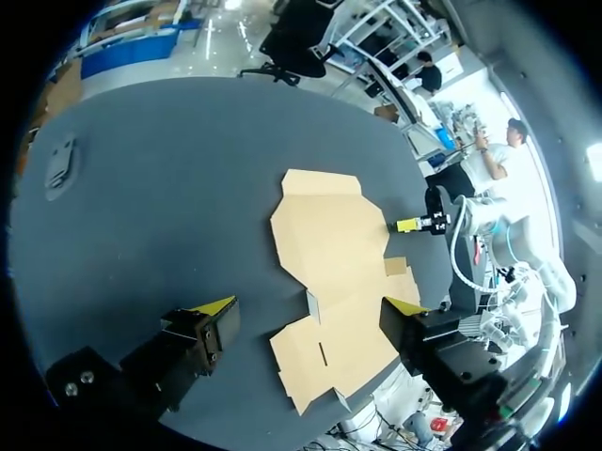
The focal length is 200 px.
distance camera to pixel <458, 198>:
381 mm
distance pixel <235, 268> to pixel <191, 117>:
246 mm
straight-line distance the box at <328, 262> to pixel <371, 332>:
160 mm
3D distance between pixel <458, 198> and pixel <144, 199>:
605 mm
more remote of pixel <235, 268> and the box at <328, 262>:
the box at <328, 262>
